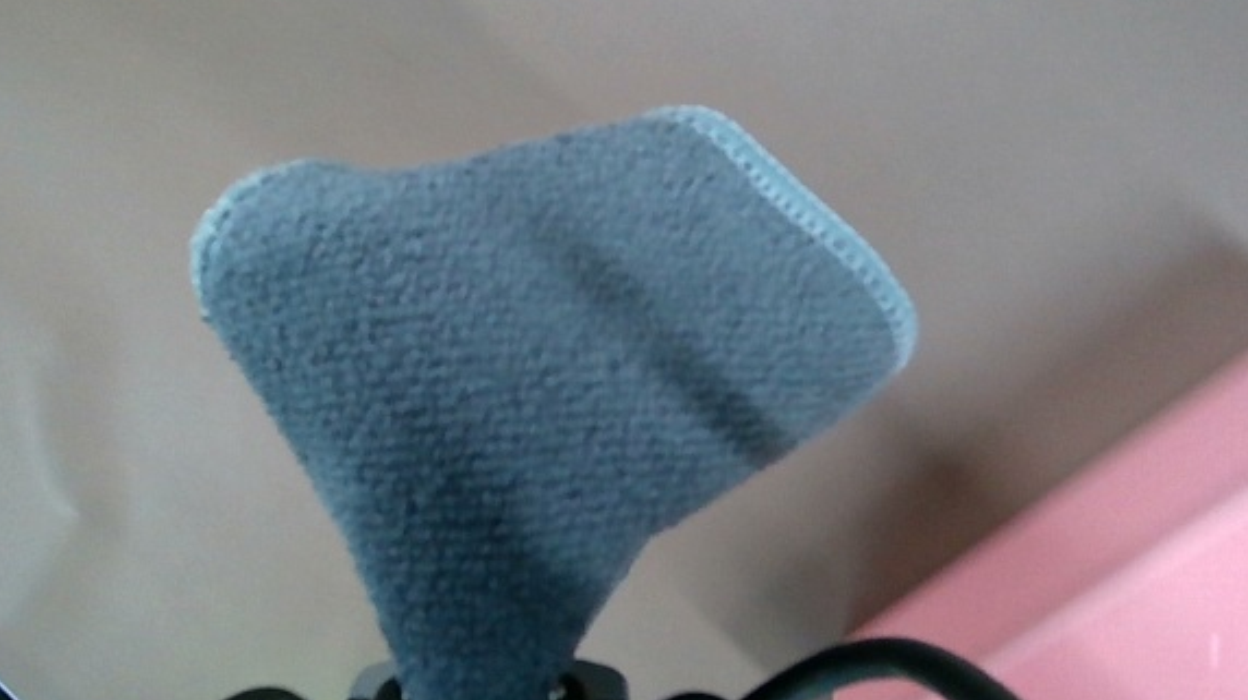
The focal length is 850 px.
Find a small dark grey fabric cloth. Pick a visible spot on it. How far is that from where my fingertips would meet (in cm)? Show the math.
Where the fingertips would meet: at (508, 627), depth ≈ 16.4 cm
Small dark grey fabric cloth: at (526, 350), depth ≈ 16.2 cm
Ahead = object depth - fingertip depth = 16.2 - 16.4 = -0.2 cm
Right of the fingertips ≈ 0.4 cm
Down from the fingertips ≈ -5.4 cm
Distance = √(ahead² + right² + down²) = √((-0.2)² + 0.4² + (-5.4)²) = 5.4 cm
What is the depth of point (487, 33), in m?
0.45
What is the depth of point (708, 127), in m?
0.19
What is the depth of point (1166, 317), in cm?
40.0
